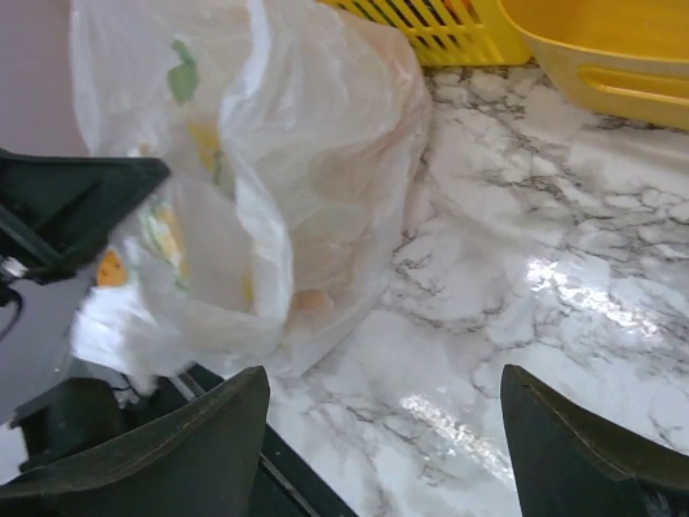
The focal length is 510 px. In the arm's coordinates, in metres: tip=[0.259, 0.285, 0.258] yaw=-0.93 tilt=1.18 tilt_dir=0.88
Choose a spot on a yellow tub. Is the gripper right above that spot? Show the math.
Yellow tub: at (658, 65)
Going straight down, the gripper lands at: (567, 414)
Error right in the picture ≈ 0.086 m
Error up in the picture ≈ 0.163 m
Picture right, in the arm's axes = (cos(yaw), sin(yaw)) = (cos(-0.93), sin(-0.93)) = (0.598, -0.802)
Picture up, in the arm's axes = (-sin(yaw), cos(yaw)) = (0.802, 0.598)
Move = error right × picture right + error up × picture up = 0.086 × (0.598, -0.802) + 0.163 × (0.802, 0.598) = (0.182, 0.029) m
Target = tip + move = (0.259, 0.285) + (0.182, 0.029) = (0.441, 0.314) m
Length of the move = √(0.182² + 0.029²) = 0.184 m
Lined up (within 0.02 m)? 0.184 ≥ 0.02, so no
